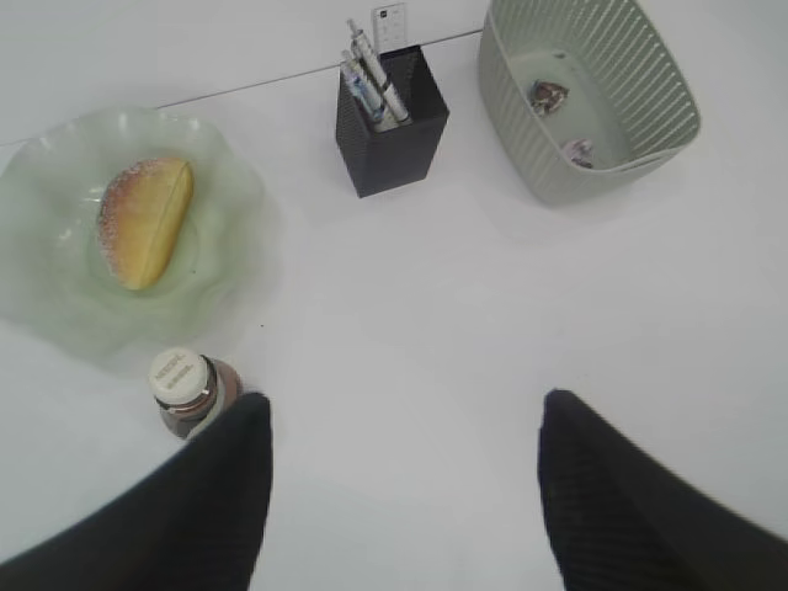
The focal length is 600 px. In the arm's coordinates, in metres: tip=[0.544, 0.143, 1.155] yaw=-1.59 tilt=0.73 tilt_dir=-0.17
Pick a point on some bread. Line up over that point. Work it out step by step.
Bread: pixel (145, 200)
Going straight down, the gripper lands at: (332, 482)
Error right in the image ≈ -0.161 m
Error up in the image ≈ 0.211 m
Image right, in the arm's axes = (cos(yaw), sin(yaw)) = (cos(-1.59), sin(-1.59)) = (-0.019, -1.000)
Image up, in the arm's axes = (-sin(yaw), cos(yaw)) = (1.000, -0.019)
Move = error right × image right + error up × image up = -0.161 × (-0.019, -1.000) + 0.211 × (1.000, -0.019) = (0.214, 0.157) m
Target = tip + move = (0.544, 0.143) + (0.214, 0.157) = (0.758, 0.300) m
Length of the move = √(0.214² + 0.157²) = 0.265 m
Already lined up (within 0.02 m)? 0.265 ≥ 0.02, so no
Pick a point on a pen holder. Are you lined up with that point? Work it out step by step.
Pen holder: pixel (384, 160)
Going straight down, the gripper lands at: (332, 482)
Error right in the image ≈ 0.031 m
Error up in the image ≈ 0.263 m
Image right, in the arm's axes = (cos(yaw), sin(yaw)) = (cos(-1.59), sin(-1.59)) = (-0.019, -1.000)
Image up, in the arm's axes = (-sin(yaw), cos(yaw)) = (1.000, -0.019)
Move = error right × image right + error up × image up = 0.031 × (-0.019, -1.000) + 0.263 × (1.000, -0.019) = (0.262, -0.036) m
Target = tip + move = (0.544, 0.143) + (0.262, -0.036) = (0.806, 0.107) m
Length of the move = √(0.262² + (-0.036)²) = 0.264 m
Lined up (within 0.02 m)? 0.264 ≥ 0.02, so no
